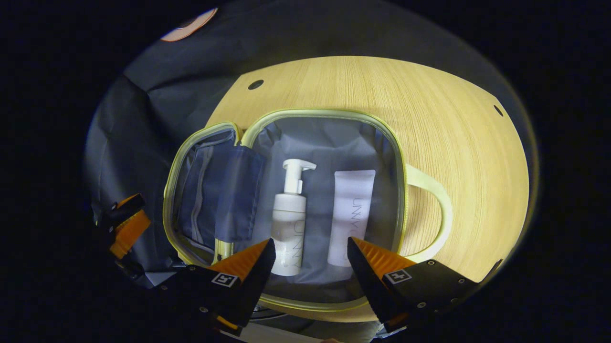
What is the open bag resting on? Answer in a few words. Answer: A light wooden table
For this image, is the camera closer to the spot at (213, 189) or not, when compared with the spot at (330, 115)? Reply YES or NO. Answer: NO
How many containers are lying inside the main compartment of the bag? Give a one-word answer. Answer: Two
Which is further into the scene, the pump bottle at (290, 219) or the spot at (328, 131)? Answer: the spot at (328, 131)
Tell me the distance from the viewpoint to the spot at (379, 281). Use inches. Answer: 2.5 inches
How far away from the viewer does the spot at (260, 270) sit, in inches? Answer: 3.8 inches
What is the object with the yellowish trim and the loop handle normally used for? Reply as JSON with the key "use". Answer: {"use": "carrying and storing small items such as toiletries"}
